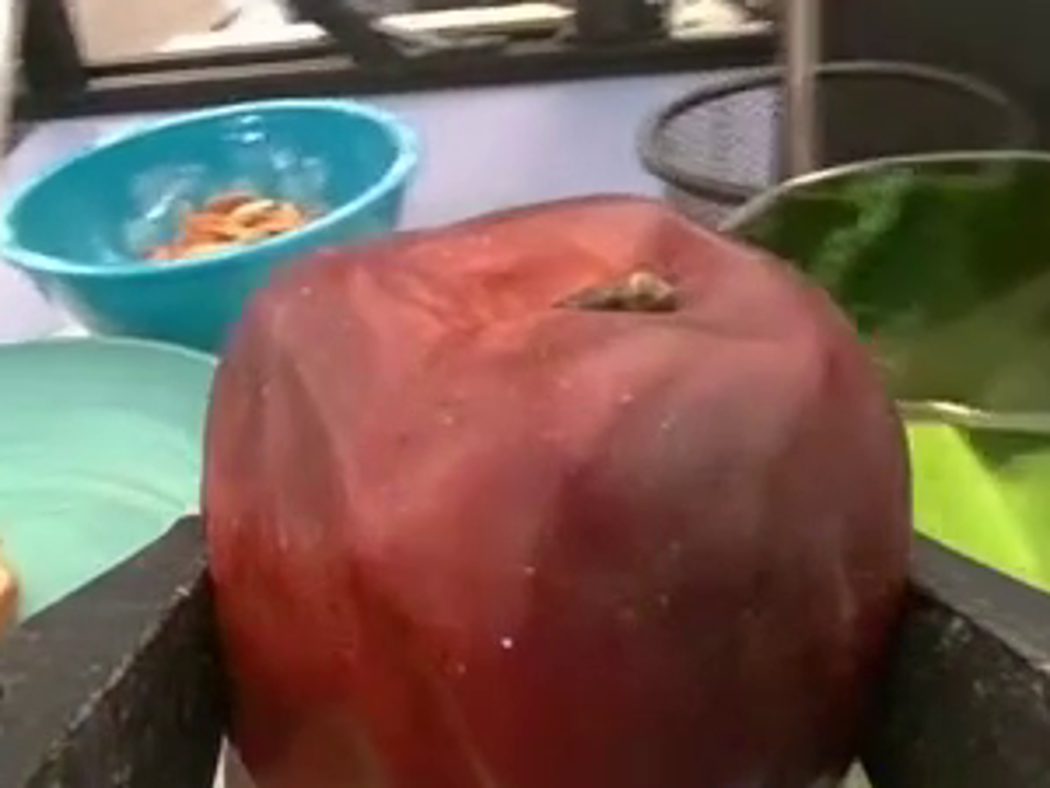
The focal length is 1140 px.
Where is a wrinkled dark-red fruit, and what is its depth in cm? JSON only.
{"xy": [561, 457], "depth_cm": 7.4}
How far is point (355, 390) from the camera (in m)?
0.083
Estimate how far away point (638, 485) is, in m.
0.075
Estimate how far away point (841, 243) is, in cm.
22.8
